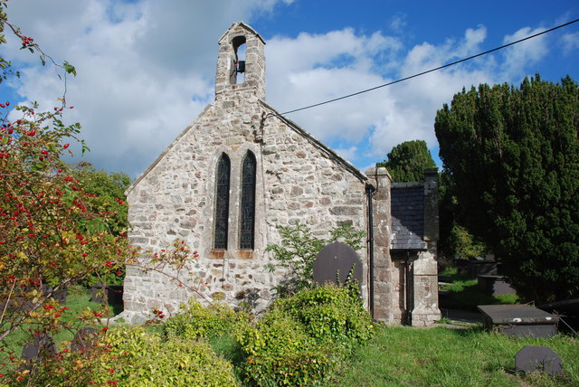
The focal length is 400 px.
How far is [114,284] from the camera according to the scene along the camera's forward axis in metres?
17.2

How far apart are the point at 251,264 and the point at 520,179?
770 cm

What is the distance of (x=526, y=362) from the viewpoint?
5680 mm

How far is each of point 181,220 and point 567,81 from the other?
11.9 meters

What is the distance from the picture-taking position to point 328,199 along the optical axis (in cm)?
1016

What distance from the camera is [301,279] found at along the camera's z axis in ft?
31.7

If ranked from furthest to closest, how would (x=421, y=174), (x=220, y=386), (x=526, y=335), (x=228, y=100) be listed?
1. (x=421, y=174)
2. (x=228, y=100)
3. (x=526, y=335)
4. (x=220, y=386)

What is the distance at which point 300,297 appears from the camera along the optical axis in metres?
7.43

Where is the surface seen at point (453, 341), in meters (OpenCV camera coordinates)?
(3.21, 2.89, 7.78)

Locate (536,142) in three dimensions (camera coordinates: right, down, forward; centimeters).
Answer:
(669, -139, 1081)

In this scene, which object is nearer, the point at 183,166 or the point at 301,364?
the point at 301,364

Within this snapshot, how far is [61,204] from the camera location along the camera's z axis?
11.3ft

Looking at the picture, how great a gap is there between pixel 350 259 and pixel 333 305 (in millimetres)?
1642

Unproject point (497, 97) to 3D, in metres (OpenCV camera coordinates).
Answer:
(6.28, -2.92, 12.05)

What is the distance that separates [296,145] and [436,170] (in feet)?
15.2

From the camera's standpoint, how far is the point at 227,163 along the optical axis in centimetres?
1145

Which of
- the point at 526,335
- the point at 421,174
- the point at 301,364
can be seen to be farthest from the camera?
the point at 421,174

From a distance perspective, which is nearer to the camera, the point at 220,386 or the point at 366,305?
the point at 220,386

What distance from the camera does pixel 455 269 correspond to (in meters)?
27.6

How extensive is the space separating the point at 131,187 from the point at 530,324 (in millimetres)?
10625

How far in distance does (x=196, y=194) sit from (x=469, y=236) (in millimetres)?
19577

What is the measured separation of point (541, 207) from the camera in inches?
418

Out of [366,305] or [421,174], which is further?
[421,174]
